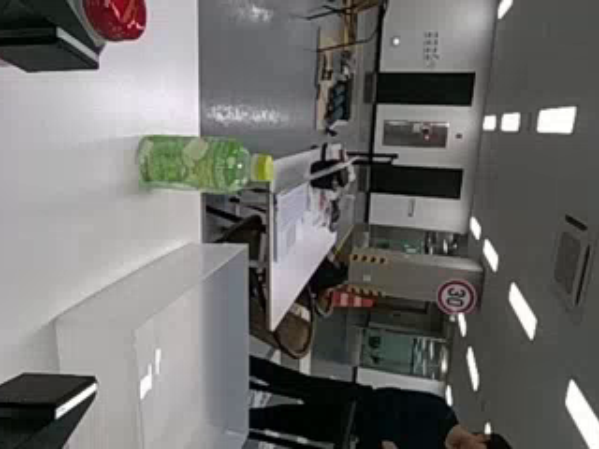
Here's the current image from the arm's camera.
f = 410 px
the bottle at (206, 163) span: 6.0 inches
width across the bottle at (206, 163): 2.3 inches
